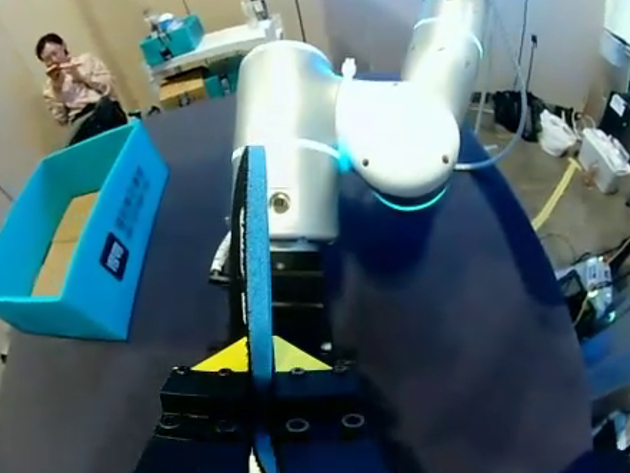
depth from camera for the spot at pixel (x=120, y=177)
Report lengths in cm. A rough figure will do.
The spot at pixel (x=120, y=177) sits about 39 cm away.

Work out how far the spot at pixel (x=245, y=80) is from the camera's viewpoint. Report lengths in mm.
It's 247 mm away.

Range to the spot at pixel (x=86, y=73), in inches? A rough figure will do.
The spot at pixel (x=86, y=73) sits about 48 in away.

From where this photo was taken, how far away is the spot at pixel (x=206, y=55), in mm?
Roughly 1294 mm.

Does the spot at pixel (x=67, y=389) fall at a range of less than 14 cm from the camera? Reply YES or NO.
NO

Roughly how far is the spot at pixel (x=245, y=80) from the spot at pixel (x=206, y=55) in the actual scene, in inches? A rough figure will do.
It's about 55 in.

